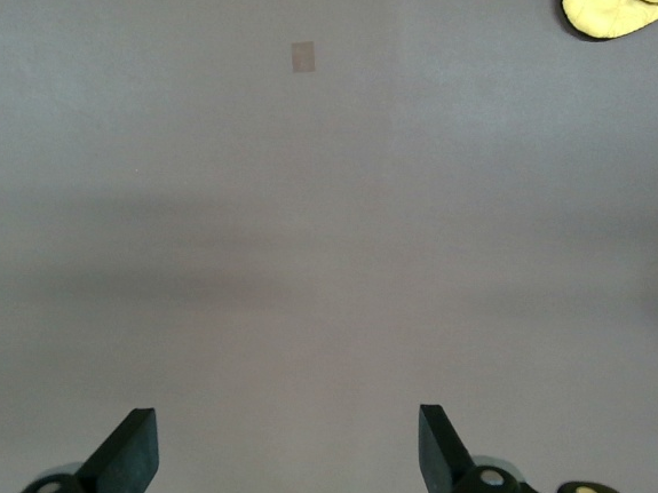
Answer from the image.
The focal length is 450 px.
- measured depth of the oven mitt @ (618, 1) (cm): 44.9
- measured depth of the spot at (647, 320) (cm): 54.4
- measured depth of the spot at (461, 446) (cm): 12.2
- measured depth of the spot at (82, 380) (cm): 55.2
